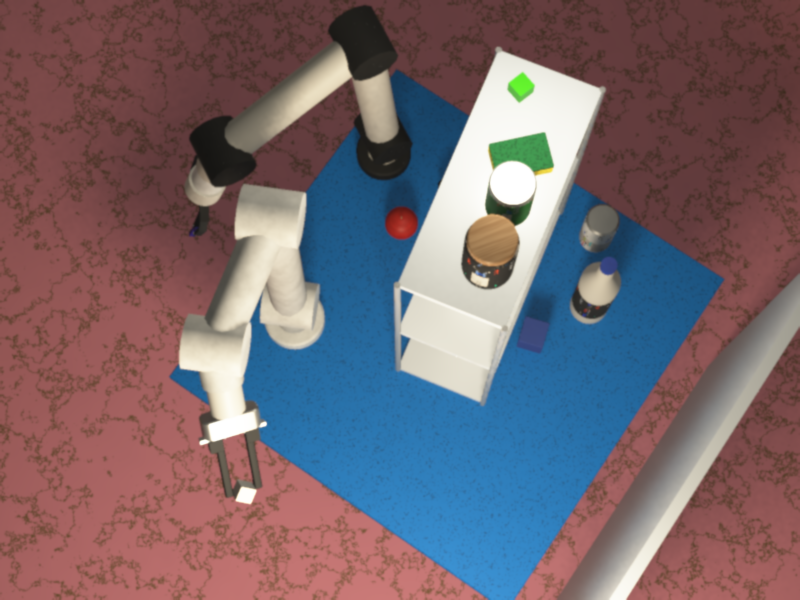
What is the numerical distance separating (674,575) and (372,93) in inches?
58.13

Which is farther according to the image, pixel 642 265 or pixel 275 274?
pixel 642 265

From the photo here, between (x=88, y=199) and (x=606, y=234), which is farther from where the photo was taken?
(x=88, y=199)

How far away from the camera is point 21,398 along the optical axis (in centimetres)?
353.4

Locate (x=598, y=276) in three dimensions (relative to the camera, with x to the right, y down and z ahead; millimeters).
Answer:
(366, -43, 2708)

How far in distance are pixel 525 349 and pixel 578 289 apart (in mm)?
191

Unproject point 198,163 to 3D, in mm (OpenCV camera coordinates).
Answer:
(-353, -239, 2574)

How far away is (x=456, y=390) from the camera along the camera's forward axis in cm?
289.7

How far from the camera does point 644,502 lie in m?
2.788

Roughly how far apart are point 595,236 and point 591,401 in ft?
1.071

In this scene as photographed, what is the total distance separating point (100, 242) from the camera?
3631 mm

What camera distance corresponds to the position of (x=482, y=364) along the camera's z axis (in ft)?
8.483

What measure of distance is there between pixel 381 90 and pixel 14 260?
4.583 ft

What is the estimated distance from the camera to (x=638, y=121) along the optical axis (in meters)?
3.708

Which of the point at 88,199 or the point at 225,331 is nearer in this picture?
the point at 225,331

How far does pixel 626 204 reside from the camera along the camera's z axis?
3654 mm

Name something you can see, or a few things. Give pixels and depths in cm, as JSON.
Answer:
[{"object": "jar", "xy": [490, 252], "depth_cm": 215.7}, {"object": "block", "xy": [244, 491], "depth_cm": 249.4}]

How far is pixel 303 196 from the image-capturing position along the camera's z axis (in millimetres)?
2339
